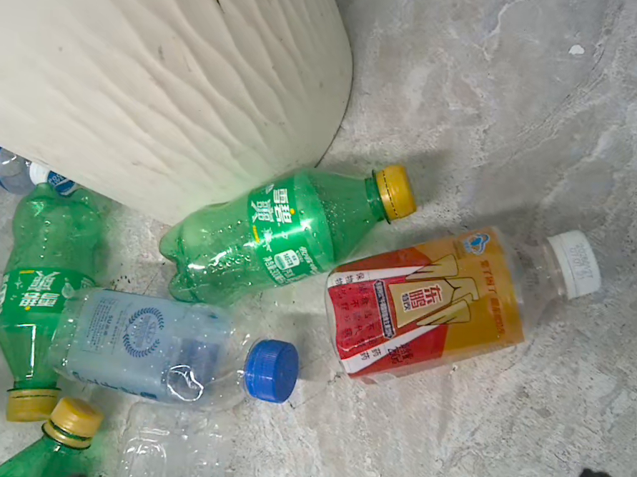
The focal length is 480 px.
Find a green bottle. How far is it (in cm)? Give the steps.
Position in the image: (276, 236)
Edge pixels: (176, 266), (410, 189)
Apparent span = √((410 − 176)² + (266 − 189)²) = 246 px
Real span ≈ 14.7 cm
Distance from the camera = focal length × real span ÷ apparent span = 480 × 14.7 ÷ 246 = 28.7 cm
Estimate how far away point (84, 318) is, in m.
0.31
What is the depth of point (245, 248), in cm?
28.3
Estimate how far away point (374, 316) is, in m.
0.24
